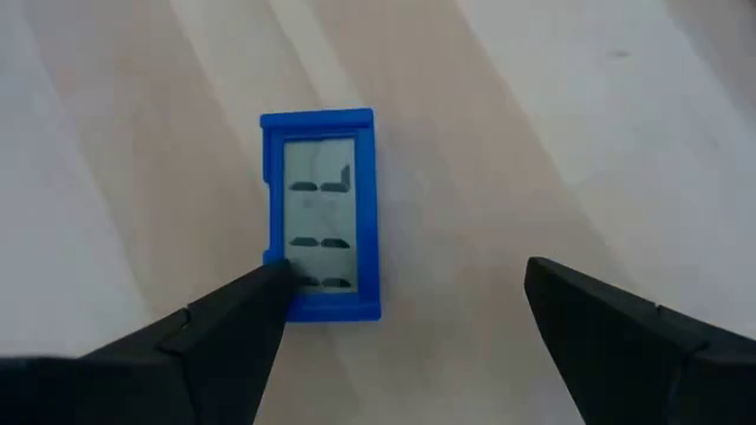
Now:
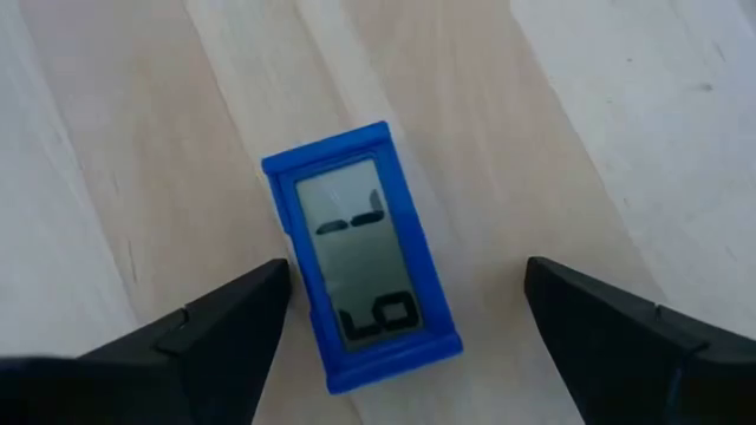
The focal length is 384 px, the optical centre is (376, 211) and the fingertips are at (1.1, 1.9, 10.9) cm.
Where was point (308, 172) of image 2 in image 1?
[297, 136]
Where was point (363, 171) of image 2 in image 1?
[343, 147]
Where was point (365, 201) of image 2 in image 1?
[337, 172]
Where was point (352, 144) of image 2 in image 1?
[340, 121]
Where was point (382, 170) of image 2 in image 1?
[358, 150]
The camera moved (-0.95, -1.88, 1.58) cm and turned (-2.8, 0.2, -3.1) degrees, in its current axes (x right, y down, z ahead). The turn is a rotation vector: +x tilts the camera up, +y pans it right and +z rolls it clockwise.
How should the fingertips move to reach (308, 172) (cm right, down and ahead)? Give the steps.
Match in image 1: (297, 136)
Lens distortion: small
Corrected for the turn = (297, 136) rotated by (2.8, -0.2, 3.1) degrees = (299, 112)
Disparity in y = 112 − 172 = -60 px
Pixels from centre = 112 − 211 = -99 px
Depth = (focal length × move down − pixels from centre × move ahead) / disparity = (384 × (-1.88) − (-99) × 1.58) / (-60) = (-721.92 − (-156.42)) / (-60) = -565.5 / (-60) = 9.4 cm
Right of the camera = (x − centre x) × depth / focal length = (308 − 376) × 9.4 / 384 = -1.7 cm
Down from the camera = (y − centre y) × depth / focal length = (172 − 211) × 9.4 / 384 = -1.0 cm
Offset = (right, down, depth) − fingertips = (-1.7, -1.0, 9.4) − (1.1, 1.9, 10.9) = (-2.8, -2.9, -1.5) cm
If I closed now, would that point be between the fingertips? no
